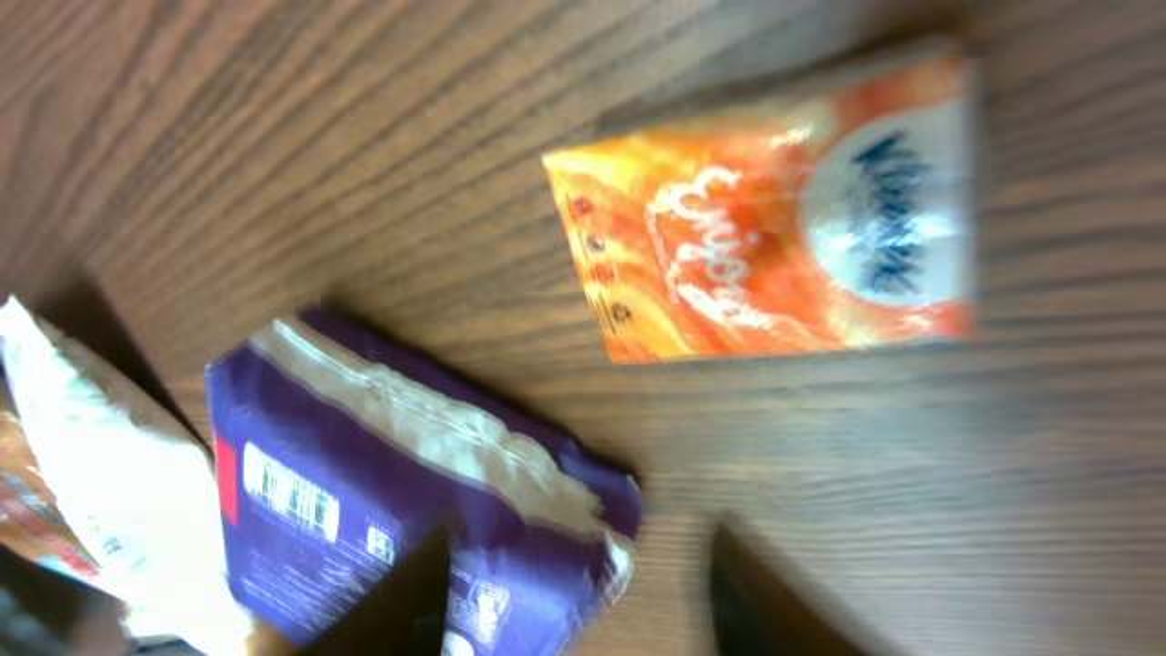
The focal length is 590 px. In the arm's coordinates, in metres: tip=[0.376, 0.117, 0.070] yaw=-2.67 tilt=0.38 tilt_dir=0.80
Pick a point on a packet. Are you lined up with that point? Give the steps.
Packet: pixel (767, 219)
Where the gripper would land: (658, 367)
Gap right in the image ~ 0.018 m
Gap up in the image ~ 0.039 m
Image right, in the arm's axes = (cos(yaw), sin(yaw)) = (cos(-2.67), sin(-2.67)) = (-0.891, -0.454)
Image up, in the arm's axes = (-sin(yaw), cos(yaw)) = (0.454, -0.891)
Move = gap right * image right + gap up * image up = 0.018 * (-0.891, -0.454) + 0.039 * (0.454, -0.891) = (0.002, -0.043) m
Target = tip + move = (0.376, 0.117) + (0.002, -0.043) = (0.378, 0.074) m
Distance to move = sqrt(0.002**2 + (-0.043)**2) = 0.043 m
Lined up (within 0.02 m)? 0.043 >= 0.02, so no
